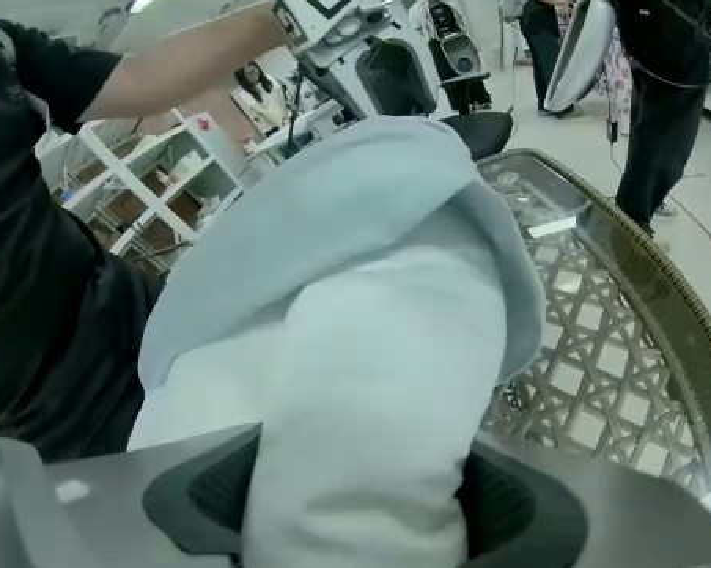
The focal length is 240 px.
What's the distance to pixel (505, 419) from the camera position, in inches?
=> 5.7
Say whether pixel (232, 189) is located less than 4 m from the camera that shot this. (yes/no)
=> Yes
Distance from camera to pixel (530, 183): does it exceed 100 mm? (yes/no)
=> Yes
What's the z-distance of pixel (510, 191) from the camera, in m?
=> 0.295
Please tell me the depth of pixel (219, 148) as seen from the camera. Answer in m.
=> 2.174
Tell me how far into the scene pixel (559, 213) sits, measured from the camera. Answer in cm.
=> 23.4
